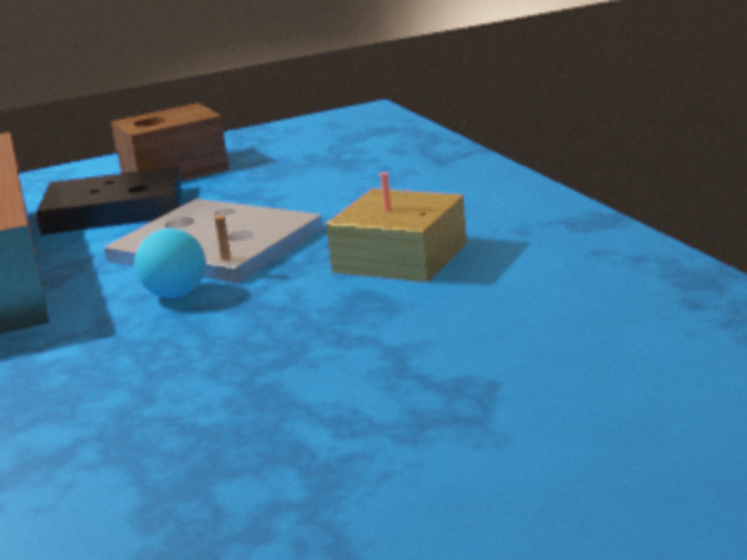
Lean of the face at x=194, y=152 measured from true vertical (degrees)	0
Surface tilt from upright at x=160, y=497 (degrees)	90
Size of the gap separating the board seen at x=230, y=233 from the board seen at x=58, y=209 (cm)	0.8
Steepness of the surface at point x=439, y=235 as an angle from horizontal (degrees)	89
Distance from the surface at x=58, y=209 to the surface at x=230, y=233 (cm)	13.4
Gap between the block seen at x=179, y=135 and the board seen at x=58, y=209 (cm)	0.6
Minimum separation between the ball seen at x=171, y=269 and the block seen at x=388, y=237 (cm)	7.0
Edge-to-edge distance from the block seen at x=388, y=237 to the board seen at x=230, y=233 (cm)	4.0
